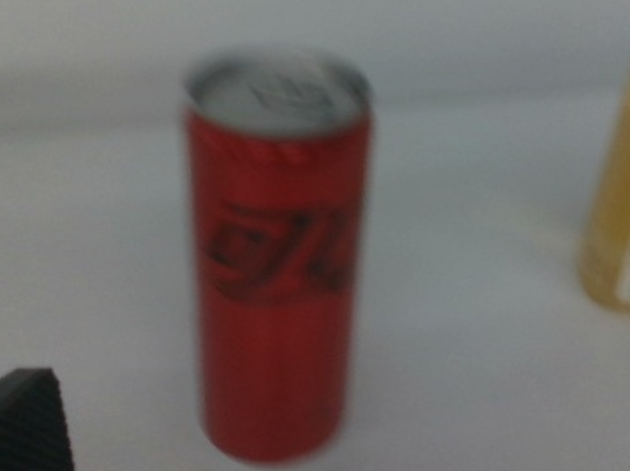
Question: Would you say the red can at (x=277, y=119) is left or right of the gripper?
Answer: The lateral correction needed for the red can at (x=277, y=119) is to the left.

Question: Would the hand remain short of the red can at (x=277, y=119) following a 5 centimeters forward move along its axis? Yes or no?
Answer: Yes

